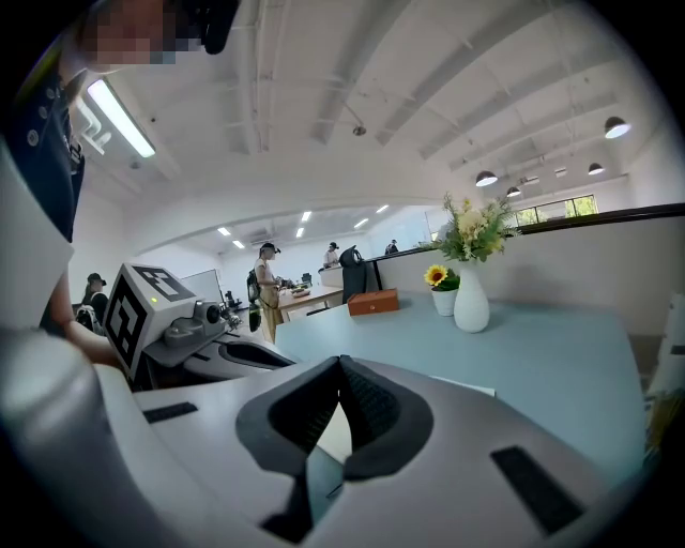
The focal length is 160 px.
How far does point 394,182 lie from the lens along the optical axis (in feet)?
10.58

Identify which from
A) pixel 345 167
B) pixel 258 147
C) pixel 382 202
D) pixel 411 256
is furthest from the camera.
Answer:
pixel 382 202

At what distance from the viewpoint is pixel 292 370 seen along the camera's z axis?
80 mm

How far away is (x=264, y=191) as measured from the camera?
2388 mm

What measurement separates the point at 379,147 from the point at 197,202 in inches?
149.59

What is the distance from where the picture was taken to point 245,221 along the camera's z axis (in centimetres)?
236.2

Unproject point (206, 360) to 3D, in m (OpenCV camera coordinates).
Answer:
(-0.100, 0.062, 0.091)

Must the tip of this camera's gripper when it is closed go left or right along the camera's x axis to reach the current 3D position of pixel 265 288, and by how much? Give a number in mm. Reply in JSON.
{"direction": "left", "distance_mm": 965}

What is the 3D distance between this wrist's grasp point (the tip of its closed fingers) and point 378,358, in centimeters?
34.7

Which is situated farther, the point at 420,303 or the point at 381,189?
the point at 381,189

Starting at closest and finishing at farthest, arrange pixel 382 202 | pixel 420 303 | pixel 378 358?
pixel 378 358 < pixel 420 303 < pixel 382 202

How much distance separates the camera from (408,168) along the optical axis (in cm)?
332.2

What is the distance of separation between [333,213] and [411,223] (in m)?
2.50

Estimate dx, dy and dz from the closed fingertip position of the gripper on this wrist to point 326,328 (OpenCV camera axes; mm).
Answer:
(-57, 171, 586)

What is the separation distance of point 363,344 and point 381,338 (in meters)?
0.06

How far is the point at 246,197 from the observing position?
2295 mm

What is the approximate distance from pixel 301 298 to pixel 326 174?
2352 millimetres

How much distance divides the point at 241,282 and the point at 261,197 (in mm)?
3294

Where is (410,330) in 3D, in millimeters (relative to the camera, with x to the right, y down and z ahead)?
(228, 175, 496)

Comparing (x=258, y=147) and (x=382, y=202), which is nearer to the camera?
(x=258, y=147)

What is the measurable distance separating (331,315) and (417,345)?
538 millimetres

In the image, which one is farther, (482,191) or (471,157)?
(482,191)

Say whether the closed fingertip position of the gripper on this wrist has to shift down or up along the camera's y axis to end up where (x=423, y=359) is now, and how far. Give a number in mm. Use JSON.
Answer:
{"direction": "down", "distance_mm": 142}

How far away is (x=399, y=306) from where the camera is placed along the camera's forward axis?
74.2 centimetres

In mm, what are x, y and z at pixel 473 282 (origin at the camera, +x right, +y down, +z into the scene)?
(350, 12, 358)

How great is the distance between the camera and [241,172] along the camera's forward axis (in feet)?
7.36

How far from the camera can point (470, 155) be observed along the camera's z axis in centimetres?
290.1
